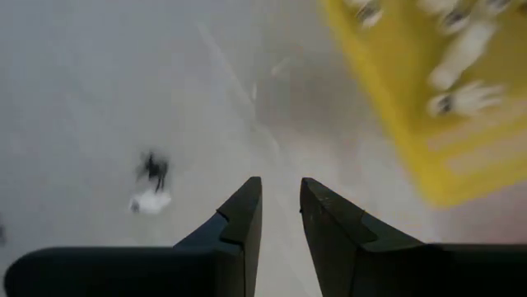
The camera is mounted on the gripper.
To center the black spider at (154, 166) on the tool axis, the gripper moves 98 mm to the left and 33 mm down.
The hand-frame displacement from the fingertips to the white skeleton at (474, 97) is 104 mm to the right, 31 mm up and 49 mm forward.
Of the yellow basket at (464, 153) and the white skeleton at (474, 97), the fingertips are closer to the yellow basket.
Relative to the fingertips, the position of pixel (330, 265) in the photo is lower.
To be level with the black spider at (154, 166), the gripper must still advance 101 mm.
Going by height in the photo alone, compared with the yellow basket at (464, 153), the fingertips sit lower.
